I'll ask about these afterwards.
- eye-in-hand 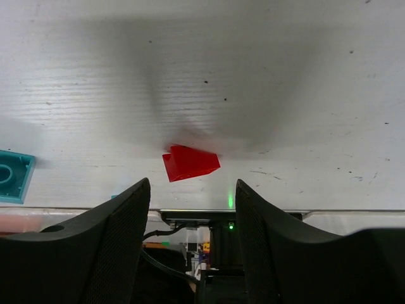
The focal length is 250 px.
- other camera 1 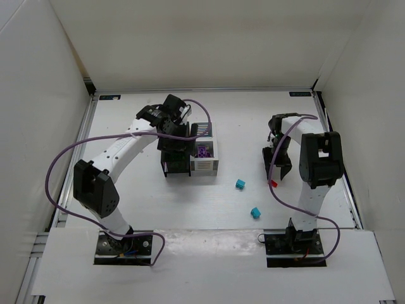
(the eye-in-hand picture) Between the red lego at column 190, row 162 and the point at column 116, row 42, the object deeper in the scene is the red lego at column 190, row 162.
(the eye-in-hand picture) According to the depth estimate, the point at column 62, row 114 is 0.125 meters from the camera.
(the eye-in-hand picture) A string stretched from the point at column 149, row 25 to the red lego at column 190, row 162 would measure 0.091 meters.
